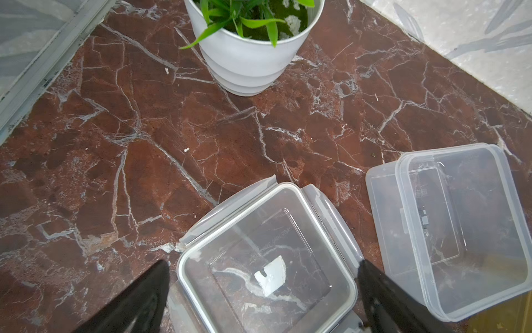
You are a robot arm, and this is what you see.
Find the depth of the flower pot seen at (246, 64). Use inches. Roughly is fine. 7 inches
Give the two-axis move, ignoring depth, that centers the gripper on the flower pot. Use inches. Roughly is fine. 1 inch to the left, then 3 inches up
